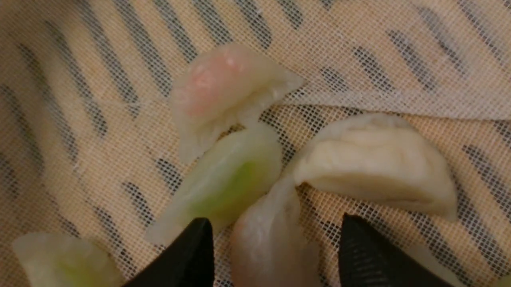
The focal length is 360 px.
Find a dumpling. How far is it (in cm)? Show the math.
Position in the image: (234, 173)
Endpoints: (164, 244), (276, 132)
Size in the image = sqrt((276 - 164)^2 + (244 - 132)^2) = 158 px
True size ≈ 5.6 cm
Distance = focal length * true size / size in the image = 360 * 5.6 / 158 = 12.8 cm
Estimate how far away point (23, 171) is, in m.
0.134
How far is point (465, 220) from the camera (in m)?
0.120
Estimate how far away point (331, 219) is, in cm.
12.4
